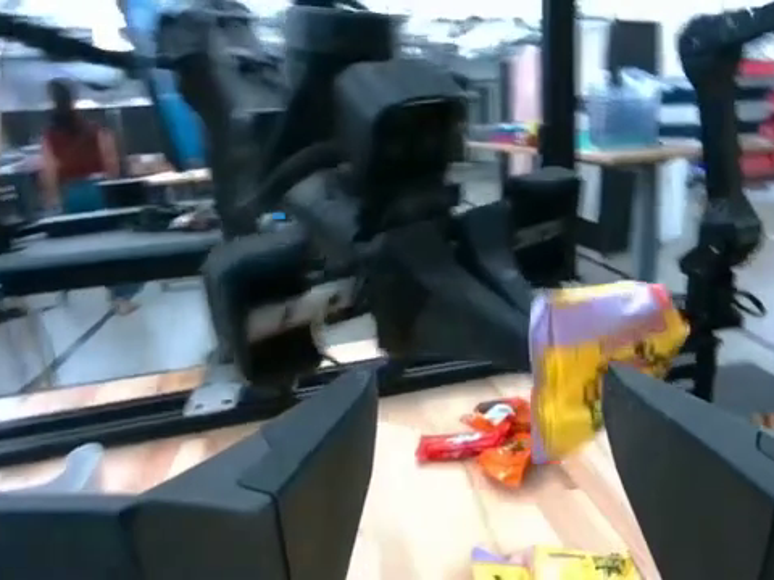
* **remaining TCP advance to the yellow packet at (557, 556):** 17.8 centimeters
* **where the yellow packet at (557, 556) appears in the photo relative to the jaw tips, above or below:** Below
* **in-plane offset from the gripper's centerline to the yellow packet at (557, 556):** Right by 6.6 centimeters; down by 23.5 centimeters
